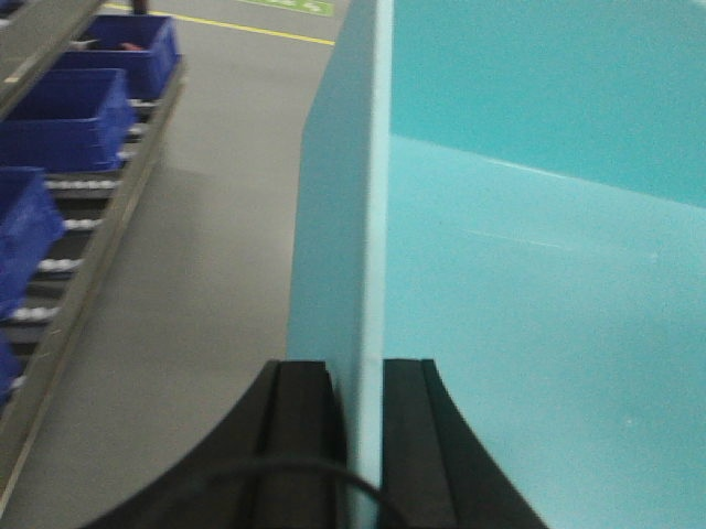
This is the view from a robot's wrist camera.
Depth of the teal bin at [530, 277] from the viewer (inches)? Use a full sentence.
The teal bin at [530, 277] has a depth from the camera of 9.6 inches.
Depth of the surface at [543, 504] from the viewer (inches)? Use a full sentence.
The surface at [543, 504] has a depth from the camera of 8.4 inches.
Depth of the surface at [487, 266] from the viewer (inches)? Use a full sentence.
The surface at [487, 266] has a depth from the camera of 9.5 inches.
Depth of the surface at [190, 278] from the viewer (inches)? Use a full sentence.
The surface at [190, 278] has a depth from the camera of 62.9 inches.
